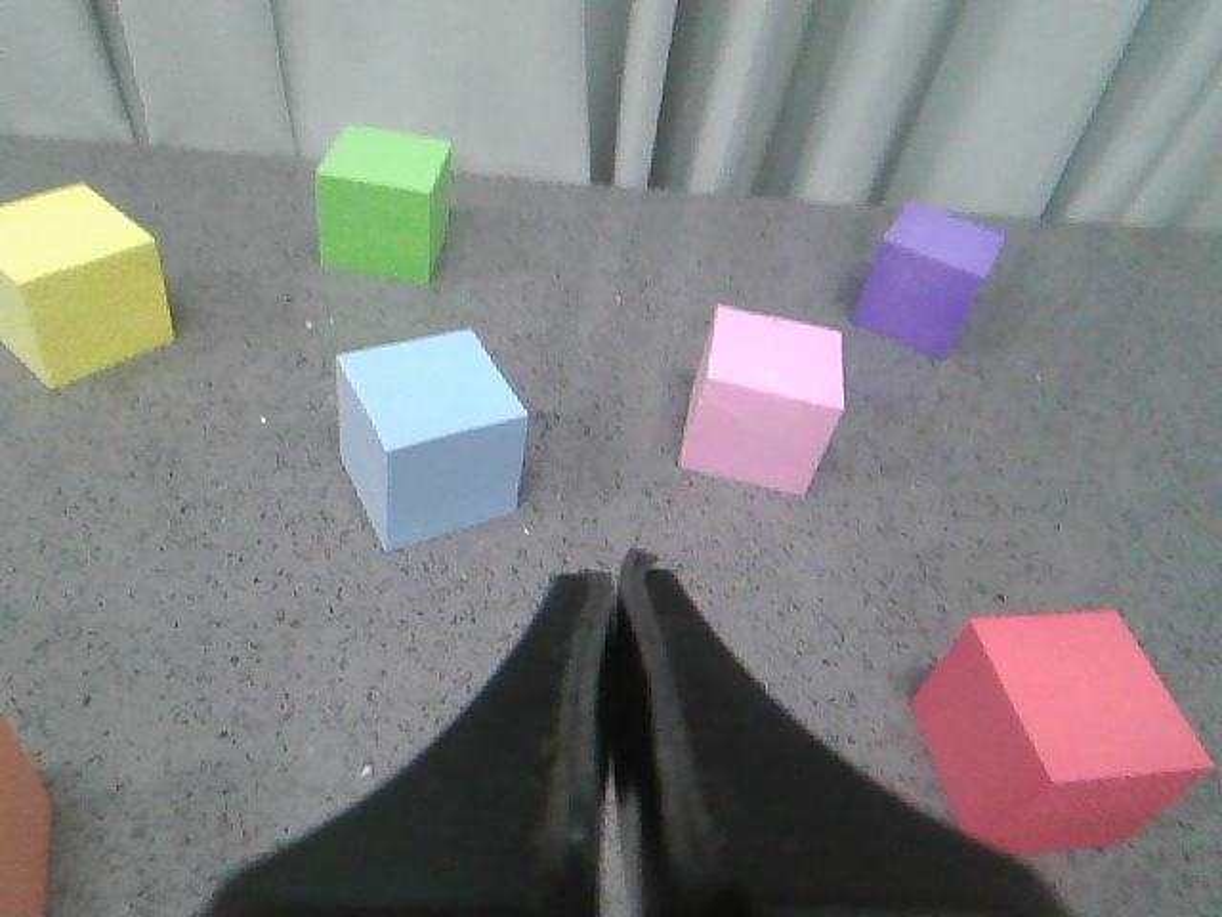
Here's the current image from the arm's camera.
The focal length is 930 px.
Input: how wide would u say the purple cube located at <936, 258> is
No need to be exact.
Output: 6 centimeters.
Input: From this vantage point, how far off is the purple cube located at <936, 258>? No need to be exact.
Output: 52 centimeters.
